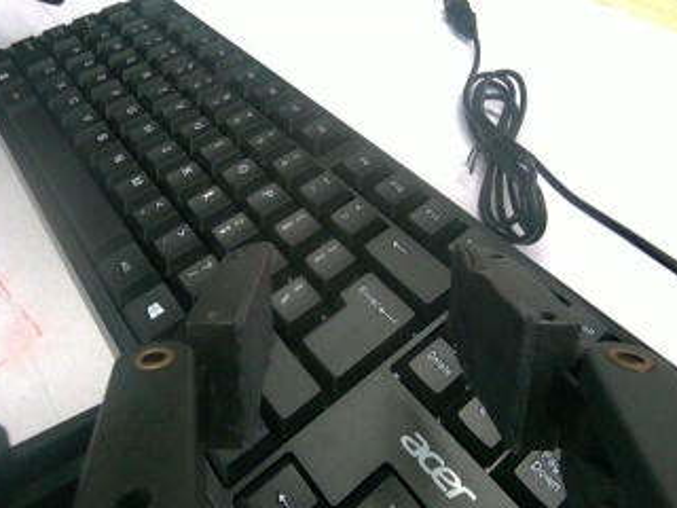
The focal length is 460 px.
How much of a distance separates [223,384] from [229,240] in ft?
0.320

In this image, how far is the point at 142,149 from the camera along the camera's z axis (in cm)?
19.9

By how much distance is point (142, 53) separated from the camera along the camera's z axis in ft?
0.821

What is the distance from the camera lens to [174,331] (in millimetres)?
147

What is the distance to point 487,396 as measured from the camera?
0.085 meters

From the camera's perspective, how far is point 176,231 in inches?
6.64

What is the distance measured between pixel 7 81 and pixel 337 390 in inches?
9.52

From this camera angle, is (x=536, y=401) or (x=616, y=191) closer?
(x=536, y=401)

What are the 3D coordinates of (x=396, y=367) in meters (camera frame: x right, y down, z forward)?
(0.017, 0.034, 0.140)

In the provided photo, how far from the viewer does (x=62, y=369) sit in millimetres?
157

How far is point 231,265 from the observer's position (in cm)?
9.1

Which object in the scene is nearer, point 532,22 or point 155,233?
point 155,233

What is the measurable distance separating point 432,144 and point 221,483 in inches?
6.97

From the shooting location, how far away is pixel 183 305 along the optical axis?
6.16 inches

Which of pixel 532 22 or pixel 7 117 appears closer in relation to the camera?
pixel 7 117

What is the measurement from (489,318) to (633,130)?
8.27 inches

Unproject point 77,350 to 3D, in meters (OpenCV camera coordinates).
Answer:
(-0.095, 0.035, 0.162)
